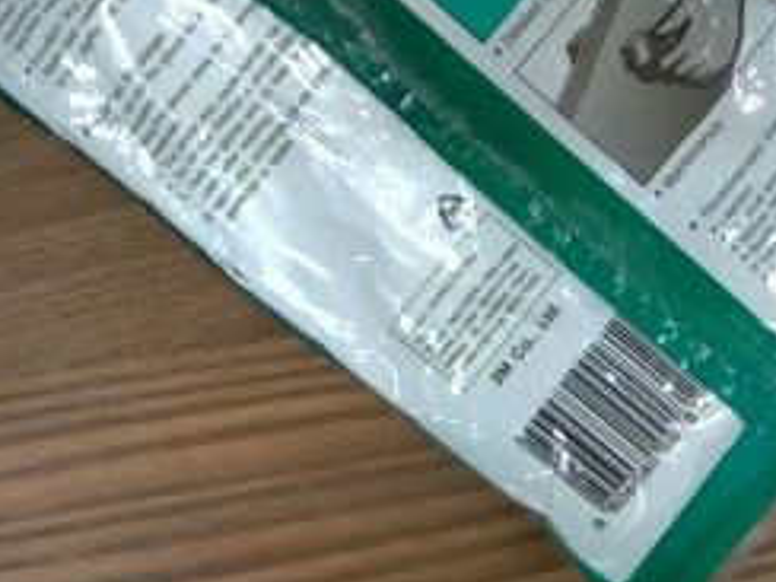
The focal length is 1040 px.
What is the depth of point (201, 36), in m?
0.218
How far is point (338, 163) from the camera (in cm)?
22.1
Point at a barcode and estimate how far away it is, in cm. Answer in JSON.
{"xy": [621, 408], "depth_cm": 23.1}
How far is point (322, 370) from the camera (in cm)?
25.6
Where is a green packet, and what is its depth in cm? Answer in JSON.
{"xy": [586, 192], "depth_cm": 22.4}
